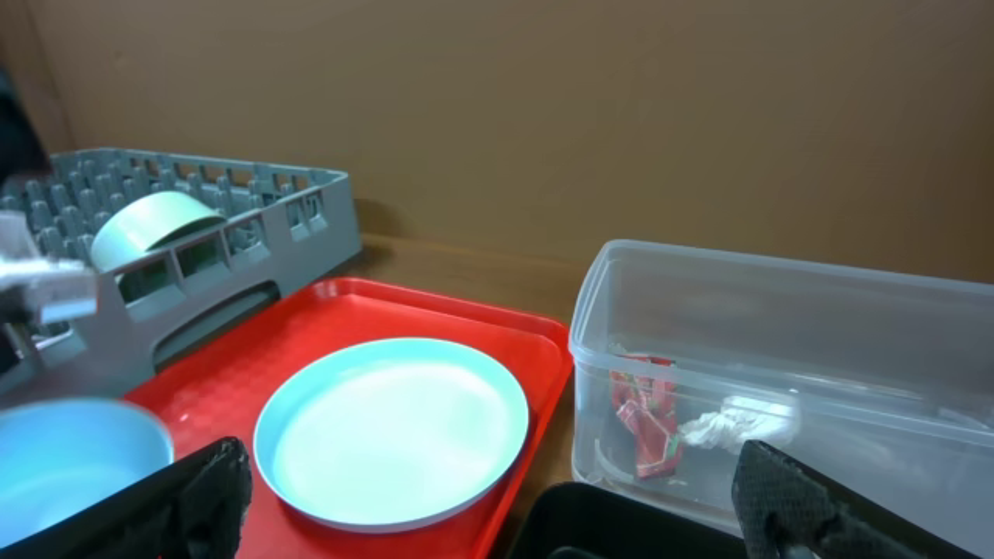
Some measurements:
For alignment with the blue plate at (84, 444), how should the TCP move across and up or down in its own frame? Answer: The gripper should go 24.9 cm left and 14.8 cm down.
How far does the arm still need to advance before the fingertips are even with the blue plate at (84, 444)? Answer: 16.1 cm forward.
